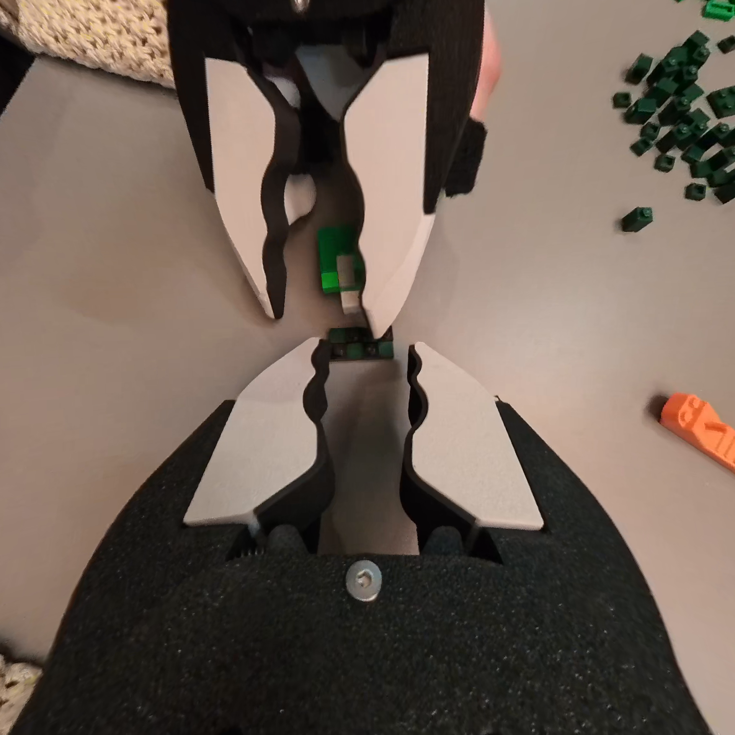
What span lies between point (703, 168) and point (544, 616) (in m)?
0.251

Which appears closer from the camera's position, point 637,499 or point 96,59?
point 637,499

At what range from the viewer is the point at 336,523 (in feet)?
0.484

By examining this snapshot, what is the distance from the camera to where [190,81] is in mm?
106

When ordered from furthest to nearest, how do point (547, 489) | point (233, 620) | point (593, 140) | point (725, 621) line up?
1. point (593, 140)
2. point (725, 621)
3. point (547, 489)
4. point (233, 620)

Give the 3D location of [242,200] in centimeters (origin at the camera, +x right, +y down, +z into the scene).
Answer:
(-4.9, -6.5, 12.0)

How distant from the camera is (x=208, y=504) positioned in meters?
0.064

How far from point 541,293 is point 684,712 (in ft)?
0.520

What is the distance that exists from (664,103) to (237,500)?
0.296 meters

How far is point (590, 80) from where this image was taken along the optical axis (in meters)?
0.184

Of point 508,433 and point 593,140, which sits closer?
point 508,433

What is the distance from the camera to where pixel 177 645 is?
0.139ft

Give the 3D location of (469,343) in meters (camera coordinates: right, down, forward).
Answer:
(0.053, -0.012, 0.161)

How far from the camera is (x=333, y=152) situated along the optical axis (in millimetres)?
178

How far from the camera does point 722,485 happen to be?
0.484 feet

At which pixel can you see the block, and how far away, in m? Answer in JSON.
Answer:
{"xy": [338, 262], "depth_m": 0.151}

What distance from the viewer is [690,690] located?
13.4 cm

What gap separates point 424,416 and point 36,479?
0.195 meters
